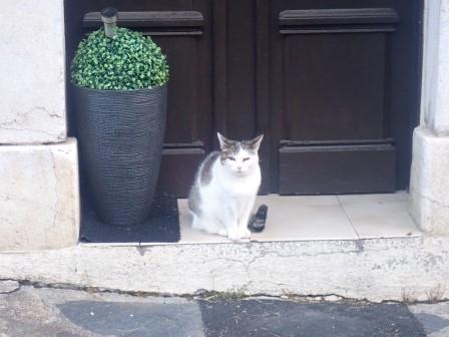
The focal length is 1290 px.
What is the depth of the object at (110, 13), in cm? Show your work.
Opposite edges: (101, 12), (117, 12)
True size ≈ 5.4 cm
Size in pixels = 117 - 101 = 16 px
Depth = focal length * true size / size in pixels = 1290 * 5.4 / 16 = 435.4 cm
